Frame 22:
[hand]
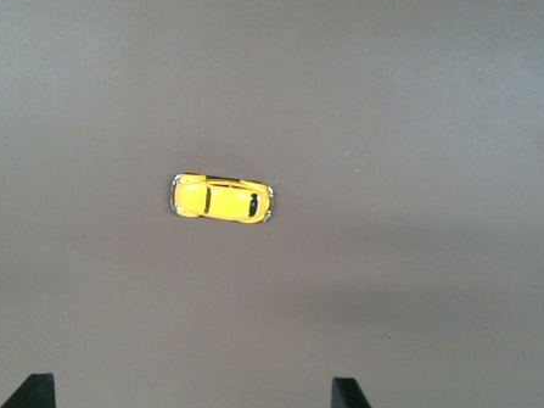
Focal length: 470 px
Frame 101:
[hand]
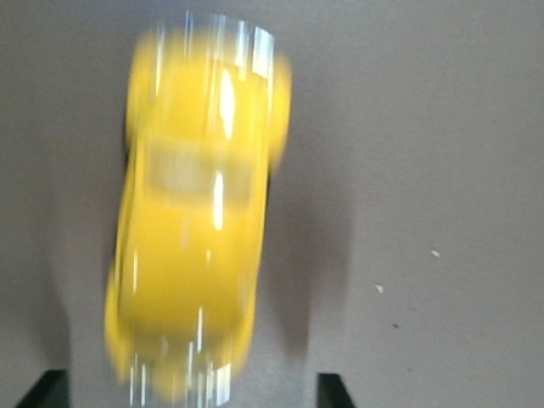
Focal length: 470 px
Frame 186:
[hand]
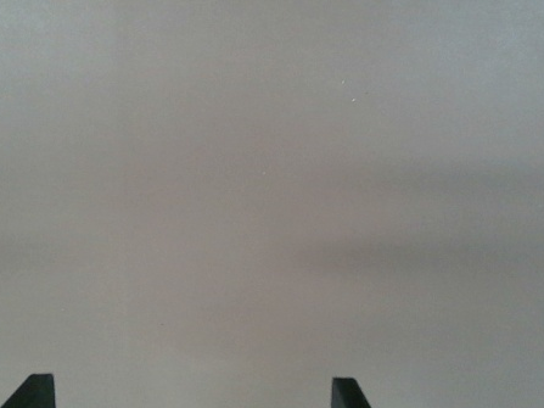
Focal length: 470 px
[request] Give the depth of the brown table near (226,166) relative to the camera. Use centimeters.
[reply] About 54.6 centimetres.
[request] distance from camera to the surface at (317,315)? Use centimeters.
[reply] About 60.7 centimetres.
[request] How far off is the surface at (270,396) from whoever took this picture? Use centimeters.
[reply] About 63.3 centimetres.
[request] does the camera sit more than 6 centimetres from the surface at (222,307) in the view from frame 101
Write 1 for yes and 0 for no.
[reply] 1
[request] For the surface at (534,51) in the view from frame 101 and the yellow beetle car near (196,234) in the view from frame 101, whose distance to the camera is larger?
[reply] The surface at (534,51) in the view from frame 101.
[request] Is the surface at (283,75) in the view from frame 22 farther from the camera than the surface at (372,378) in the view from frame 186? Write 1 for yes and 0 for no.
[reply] 0
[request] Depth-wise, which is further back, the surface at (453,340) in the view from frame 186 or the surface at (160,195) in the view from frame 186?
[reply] The surface at (453,340) in the view from frame 186.
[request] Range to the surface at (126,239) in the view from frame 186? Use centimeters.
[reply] About 55.8 centimetres.
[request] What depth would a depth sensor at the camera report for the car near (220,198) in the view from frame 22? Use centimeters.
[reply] About 50.4 centimetres.
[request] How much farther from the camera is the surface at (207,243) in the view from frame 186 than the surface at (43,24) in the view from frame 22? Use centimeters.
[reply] 8.5 centimetres.
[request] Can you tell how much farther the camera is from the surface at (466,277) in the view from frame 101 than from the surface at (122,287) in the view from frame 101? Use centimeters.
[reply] About 5.5 centimetres.
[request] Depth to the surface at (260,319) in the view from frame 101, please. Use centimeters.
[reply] About 16.3 centimetres.
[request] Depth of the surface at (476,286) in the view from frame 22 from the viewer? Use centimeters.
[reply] About 59.1 centimetres.
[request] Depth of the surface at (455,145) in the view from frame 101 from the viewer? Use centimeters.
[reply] About 16.7 centimetres.
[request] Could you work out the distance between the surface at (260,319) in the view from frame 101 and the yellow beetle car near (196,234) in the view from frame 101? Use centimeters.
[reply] About 5.8 centimetres.
